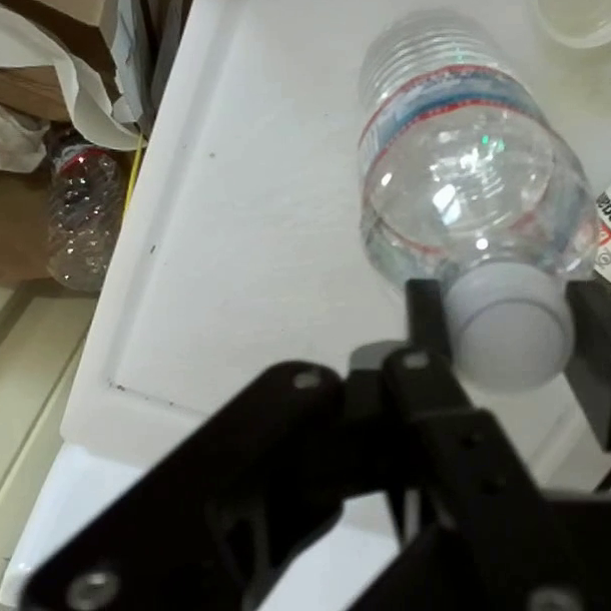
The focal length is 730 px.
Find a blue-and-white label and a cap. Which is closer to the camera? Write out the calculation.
Blue-and-white label: at (461, 95), depth ≈ 19.8 cm
Cap: at (517, 341), depth ≈ 15.4 cm
Depths: 15.4 < 19.8
Closer: cap
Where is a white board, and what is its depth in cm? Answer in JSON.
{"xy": [220, 290], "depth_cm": 38.1}
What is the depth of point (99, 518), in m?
0.09
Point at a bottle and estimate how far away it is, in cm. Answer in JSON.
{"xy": [466, 156], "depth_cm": 18.3}
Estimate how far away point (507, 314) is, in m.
0.15
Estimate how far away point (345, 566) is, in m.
0.46
